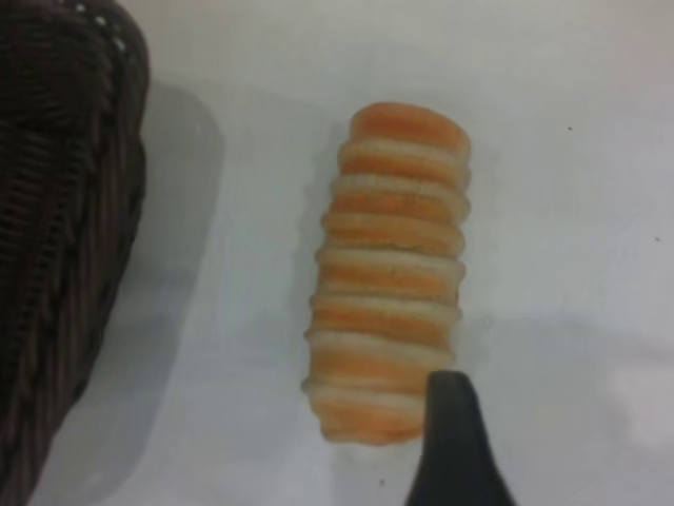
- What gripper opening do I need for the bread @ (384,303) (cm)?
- 5.9 centimeters
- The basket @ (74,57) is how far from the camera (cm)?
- 24.3 centimeters
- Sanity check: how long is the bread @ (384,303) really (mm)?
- 144 millimeters
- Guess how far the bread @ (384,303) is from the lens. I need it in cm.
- 25.5 centimeters
